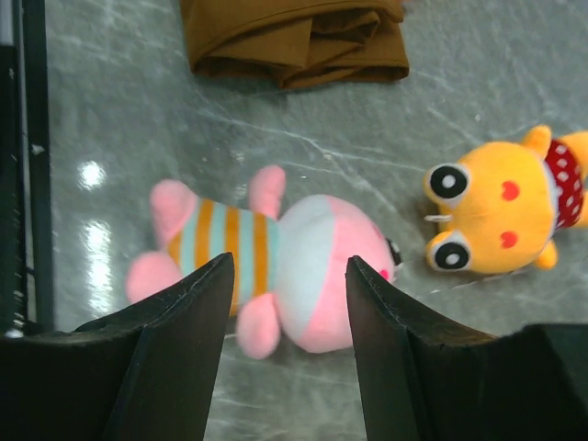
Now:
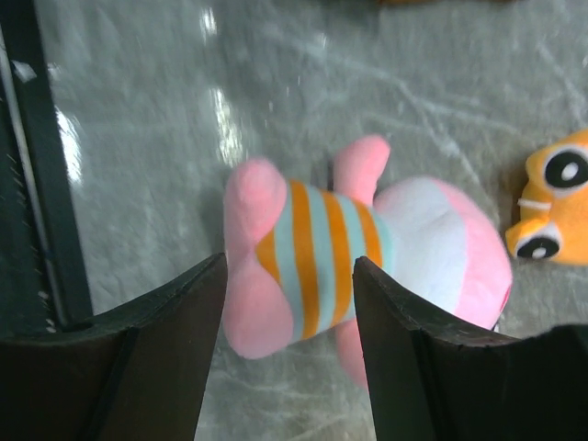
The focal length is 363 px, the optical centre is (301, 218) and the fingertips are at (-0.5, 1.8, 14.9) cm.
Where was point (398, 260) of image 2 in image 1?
[281, 251]
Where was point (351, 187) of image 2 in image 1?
[256, 205]
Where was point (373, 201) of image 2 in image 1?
[278, 216]
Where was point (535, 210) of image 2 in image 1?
[441, 223]
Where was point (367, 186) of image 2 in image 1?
[268, 203]
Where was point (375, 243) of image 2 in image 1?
[263, 239]
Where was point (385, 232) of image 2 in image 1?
[275, 232]
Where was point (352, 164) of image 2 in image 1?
[255, 188]
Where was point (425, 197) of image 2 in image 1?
[312, 205]
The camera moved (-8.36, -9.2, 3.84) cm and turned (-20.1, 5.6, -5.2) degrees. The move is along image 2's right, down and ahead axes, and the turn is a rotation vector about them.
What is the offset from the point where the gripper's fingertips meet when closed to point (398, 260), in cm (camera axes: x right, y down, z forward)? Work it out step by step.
Match in image 1: (281, 251)
Lens distortion: small
With the camera's turn undone = (281, 251) rotated by (20.1, -5.6, 5.2) degrees = (247, 117)
Disparity in x = 247 - 398 = -151 px
Pixels from centre = 247 - 301 = -54 px
Depth = (focal length * move right - pixels from centre * move ahead) / disparity = (363 * (-8.36) - (-54) * 3.84) / (-151) = (-3034.68 - (-207.36)) / (-151) = -2827.32 / (-151) = 18.7 cm
Right of the camera = (x - centre x) * depth / focal length = (398 - 301) * 18.7 / 363 = 5.0 cm
Down from the camera = (y - centre y) * depth / focal length = (260 - 218) * 18.7 / 363 = 2.2 cm
From the fingertips = (right, down, depth) - fingertips = (5.0, 2.2, 18.7) - (-0.5, 1.8, 14.9) = (5.5, 0.4, 3.8) cm
Is that point where the fingertips would close? no
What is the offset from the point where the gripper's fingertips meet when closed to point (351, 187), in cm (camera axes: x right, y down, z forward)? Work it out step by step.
Match in image 1: (256, 205)
Lens distortion: small
With the camera's turn undone = (256, 205) rotated by (20.1, -5.6, 5.2) degrees = (222, 62)
Disparity in x = 222 - 351 = -129 px
Pixels from centre = 222 - 301 = -79 px
Depth = (focal length * move right - pixels from centre * move ahead) / disparity = (363 * (-8.36) - (-79) * 3.84) / (-129) = (-3034.68 - (-303.36)) / (-129) = -2731.32 / (-129) = 21.2 cm
Right of the camera = (x - centre x) * depth / focal length = (351 - 301) * 21.2 / 363 = 2.9 cm
Down from the camera = (y - centre y) * depth / focal length = (187 - 218) * 21.2 / 363 = -1.8 cm
From the fingertips = (right, down, depth) - fingertips = (2.9, -1.8, 21.2) - (-0.5, 1.8, 14.9) = (3.4, -3.6, 6.3) cm
Is that point where the fingertips would close? no
